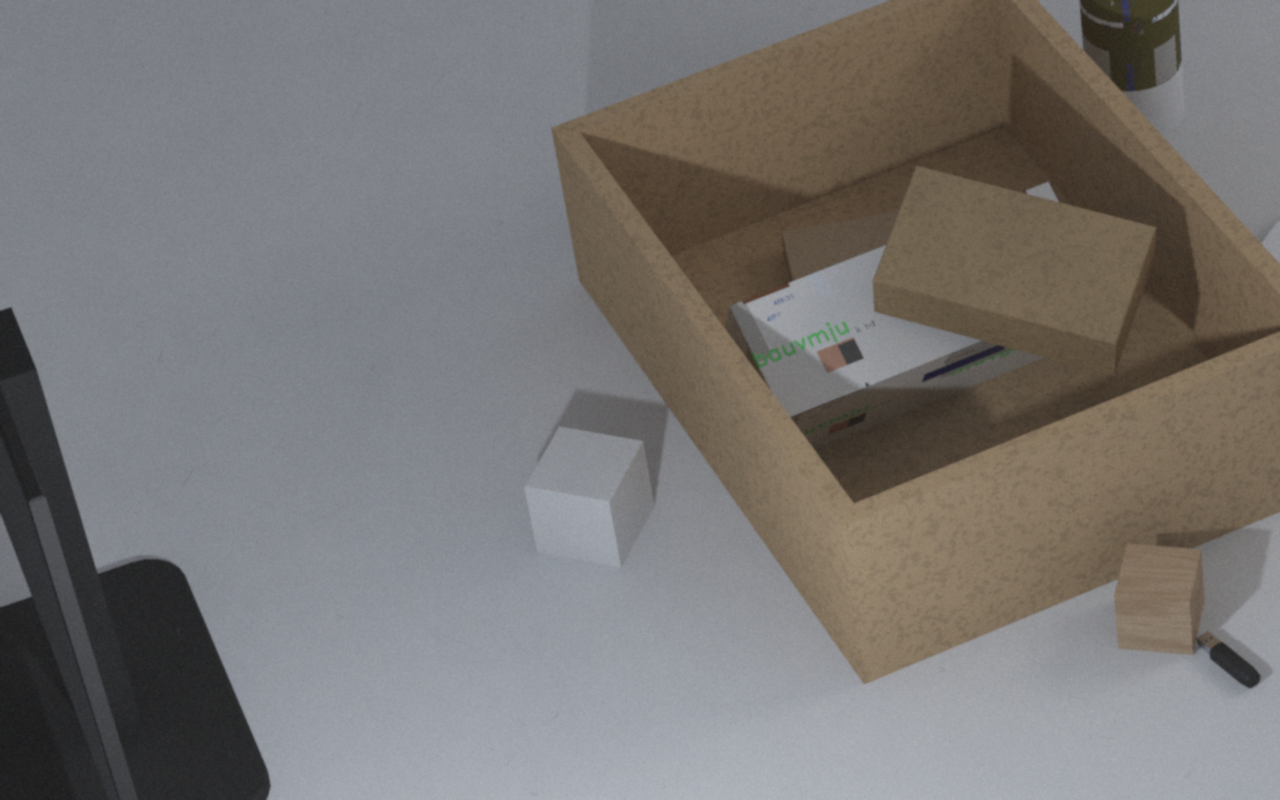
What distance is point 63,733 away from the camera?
2.388 metres

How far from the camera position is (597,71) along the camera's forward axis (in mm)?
2791

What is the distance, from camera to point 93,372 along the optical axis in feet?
8.633

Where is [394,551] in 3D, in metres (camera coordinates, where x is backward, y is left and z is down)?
(-2.478, 0.141, 0.087)

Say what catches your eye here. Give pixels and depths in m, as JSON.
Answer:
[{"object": "plug", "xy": [1229, 660], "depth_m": 2.315}, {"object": "box", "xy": [1014, 270], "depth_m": 2.411}]

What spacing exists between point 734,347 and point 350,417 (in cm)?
29.2

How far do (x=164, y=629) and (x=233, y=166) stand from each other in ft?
1.411

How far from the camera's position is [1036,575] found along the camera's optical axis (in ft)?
7.729

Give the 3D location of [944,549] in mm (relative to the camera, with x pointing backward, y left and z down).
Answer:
(-2313, -164, 80)

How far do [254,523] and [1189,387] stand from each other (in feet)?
1.842

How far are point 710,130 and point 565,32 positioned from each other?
26.4 centimetres

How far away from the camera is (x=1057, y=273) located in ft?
7.901

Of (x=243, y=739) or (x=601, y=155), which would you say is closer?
(x=243, y=739)

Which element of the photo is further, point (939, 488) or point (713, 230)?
point (713, 230)

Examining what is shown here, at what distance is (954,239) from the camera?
7.953ft

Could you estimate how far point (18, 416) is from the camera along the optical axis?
2217mm

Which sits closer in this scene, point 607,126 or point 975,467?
point 975,467

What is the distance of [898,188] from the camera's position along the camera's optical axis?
2.658 metres
